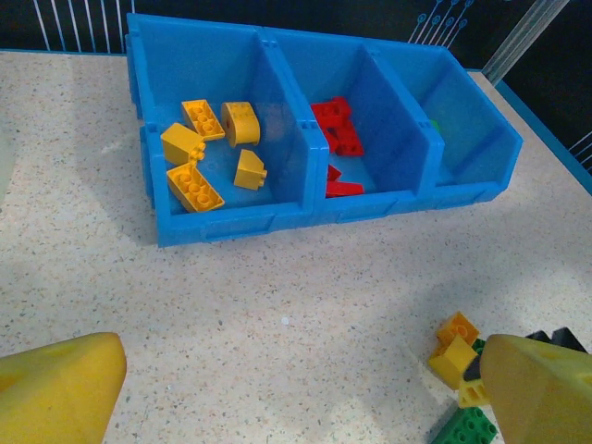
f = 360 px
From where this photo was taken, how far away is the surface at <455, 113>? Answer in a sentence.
The surface at <455, 113> sits about 545 mm away.
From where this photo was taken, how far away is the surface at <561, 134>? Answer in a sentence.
The surface at <561, 134> sits about 757 mm away.
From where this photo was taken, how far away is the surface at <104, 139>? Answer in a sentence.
The surface at <104, 139> sits about 416 mm away.
